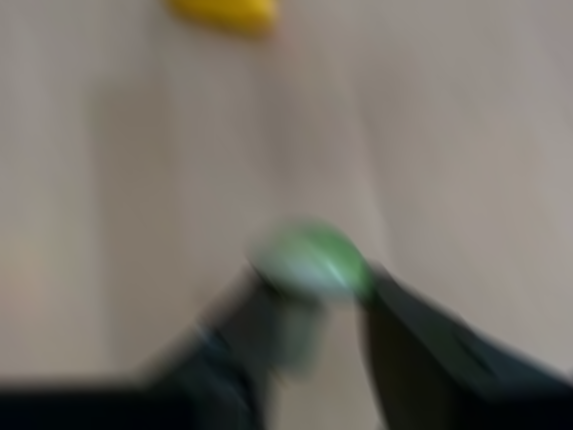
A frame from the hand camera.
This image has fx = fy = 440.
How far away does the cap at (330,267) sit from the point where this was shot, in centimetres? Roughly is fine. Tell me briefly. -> About 10 centimeters.
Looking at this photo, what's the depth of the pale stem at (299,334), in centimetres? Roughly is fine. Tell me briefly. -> Roughly 11 centimeters.
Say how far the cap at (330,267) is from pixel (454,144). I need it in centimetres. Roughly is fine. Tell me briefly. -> 14 centimeters
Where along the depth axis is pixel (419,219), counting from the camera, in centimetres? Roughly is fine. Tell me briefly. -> Pixel (419,219) sits about 21 centimeters away.
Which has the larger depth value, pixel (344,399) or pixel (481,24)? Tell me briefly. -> Pixel (481,24) is the farther one.
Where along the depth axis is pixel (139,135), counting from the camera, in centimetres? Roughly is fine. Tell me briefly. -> Depth: 23 centimeters.
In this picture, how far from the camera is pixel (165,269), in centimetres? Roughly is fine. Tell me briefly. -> I'd say 22 centimeters.
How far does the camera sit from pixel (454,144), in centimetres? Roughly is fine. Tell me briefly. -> It's 22 centimeters away.
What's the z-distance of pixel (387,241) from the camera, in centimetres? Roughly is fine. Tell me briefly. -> It's about 21 centimeters away.
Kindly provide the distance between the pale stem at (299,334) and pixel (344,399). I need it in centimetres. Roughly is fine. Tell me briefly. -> roughly 10 centimeters
